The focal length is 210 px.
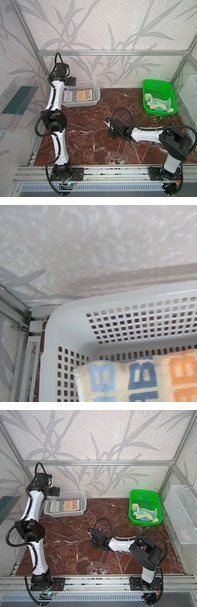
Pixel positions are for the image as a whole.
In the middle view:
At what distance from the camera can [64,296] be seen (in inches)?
15.30

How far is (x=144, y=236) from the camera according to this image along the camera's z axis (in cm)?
26.6

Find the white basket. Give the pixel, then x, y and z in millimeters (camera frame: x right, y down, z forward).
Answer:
[182,293], at (102, -11, 255)

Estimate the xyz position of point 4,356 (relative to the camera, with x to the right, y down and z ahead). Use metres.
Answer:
(-0.174, 0.096, 0.404)

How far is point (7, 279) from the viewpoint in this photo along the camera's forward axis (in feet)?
1.175

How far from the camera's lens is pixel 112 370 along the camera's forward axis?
0.277m

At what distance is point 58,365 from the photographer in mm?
272

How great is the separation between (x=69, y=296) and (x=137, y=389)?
0.194m

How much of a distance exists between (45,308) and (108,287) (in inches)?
5.29

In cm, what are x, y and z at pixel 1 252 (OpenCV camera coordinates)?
(-12.7, -6.0, 30.5)

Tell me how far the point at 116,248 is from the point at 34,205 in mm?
104

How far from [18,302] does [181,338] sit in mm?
293

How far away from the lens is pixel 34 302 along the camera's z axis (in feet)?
1.335

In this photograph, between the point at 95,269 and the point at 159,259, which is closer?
the point at 159,259

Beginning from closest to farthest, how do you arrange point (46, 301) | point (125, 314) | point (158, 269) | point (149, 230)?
1. point (149, 230)
2. point (125, 314)
3. point (158, 269)
4. point (46, 301)

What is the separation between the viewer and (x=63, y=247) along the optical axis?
0.289m

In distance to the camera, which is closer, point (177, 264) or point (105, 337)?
point (177, 264)

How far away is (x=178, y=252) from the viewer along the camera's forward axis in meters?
0.285
